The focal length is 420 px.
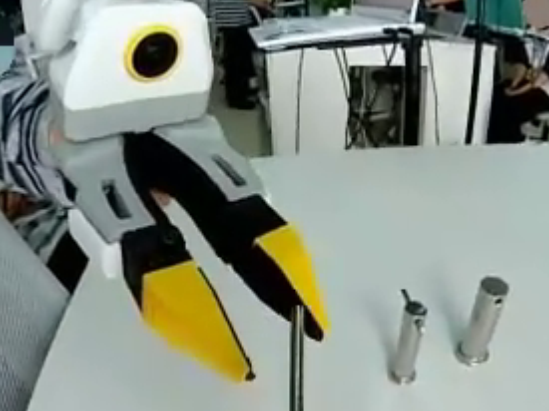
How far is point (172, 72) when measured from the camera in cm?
18.4

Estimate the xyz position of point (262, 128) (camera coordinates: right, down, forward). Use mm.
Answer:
(-90, -589, 3188)

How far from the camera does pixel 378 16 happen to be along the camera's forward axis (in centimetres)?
69.8

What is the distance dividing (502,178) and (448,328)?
30.8cm

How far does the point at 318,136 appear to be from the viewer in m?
2.12

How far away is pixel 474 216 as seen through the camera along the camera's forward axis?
429 mm

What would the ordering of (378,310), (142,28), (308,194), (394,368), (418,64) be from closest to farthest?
1. (142,28)
2. (394,368)
3. (378,310)
4. (308,194)
5. (418,64)

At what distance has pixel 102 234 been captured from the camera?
154mm

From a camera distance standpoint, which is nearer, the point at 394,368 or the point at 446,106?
the point at 394,368

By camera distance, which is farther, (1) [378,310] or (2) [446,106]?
(2) [446,106]

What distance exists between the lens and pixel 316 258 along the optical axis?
0.38 m

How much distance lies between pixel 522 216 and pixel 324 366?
12.07 inches

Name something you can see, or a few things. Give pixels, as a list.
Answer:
- cotter pin (294, 368)

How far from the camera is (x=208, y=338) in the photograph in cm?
13.4

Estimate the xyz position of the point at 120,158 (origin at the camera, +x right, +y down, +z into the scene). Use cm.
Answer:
(-7.0, -2.2, 18.4)

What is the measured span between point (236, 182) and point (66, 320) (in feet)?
0.76

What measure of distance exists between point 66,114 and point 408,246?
12.67 inches

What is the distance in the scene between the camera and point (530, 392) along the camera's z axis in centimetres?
22.6
